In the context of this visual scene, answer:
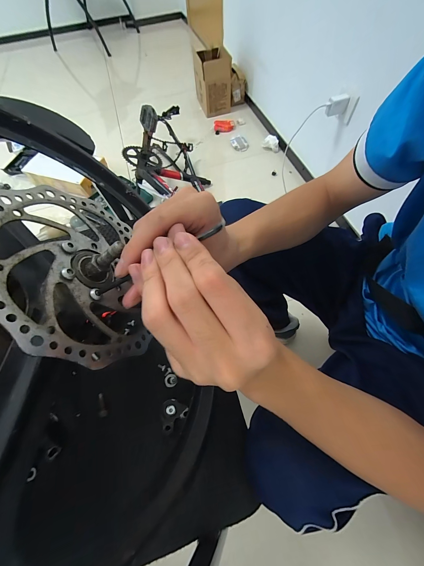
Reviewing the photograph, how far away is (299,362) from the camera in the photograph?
201 millimetres

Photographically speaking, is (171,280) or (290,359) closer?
(171,280)

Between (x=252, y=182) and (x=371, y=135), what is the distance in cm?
91.3

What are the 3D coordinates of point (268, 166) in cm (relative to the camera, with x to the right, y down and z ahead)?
(27.0, -56.2, 112.8)

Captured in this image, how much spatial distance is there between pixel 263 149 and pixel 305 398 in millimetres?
1272

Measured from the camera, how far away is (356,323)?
1.367 feet

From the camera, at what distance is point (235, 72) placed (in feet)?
4.213

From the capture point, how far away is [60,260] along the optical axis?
0.566ft

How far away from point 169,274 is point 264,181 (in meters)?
1.125

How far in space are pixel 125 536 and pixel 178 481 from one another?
0.055 metres

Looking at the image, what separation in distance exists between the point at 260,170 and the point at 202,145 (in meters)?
0.372

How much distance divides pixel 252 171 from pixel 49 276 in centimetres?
116.4

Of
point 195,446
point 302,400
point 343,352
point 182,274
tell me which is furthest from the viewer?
point 343,352

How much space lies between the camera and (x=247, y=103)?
54.53 inches

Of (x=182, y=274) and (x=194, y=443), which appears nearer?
(x=182, y=274)

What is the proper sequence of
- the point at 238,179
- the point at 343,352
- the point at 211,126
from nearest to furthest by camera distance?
the point at 343,352
the point at 238,179
the point at 211,126

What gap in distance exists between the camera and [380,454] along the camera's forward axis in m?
0.195

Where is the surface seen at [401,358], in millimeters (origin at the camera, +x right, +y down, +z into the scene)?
(284, 113, 351)

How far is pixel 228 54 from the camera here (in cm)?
121.1

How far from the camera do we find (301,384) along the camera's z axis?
0.186 metres

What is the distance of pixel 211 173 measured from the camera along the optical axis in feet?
3.768

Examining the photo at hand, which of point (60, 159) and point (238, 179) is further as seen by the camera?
point (238, 179)

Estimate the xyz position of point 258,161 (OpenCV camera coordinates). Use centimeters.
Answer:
(22.8, -60.2, 116.1)
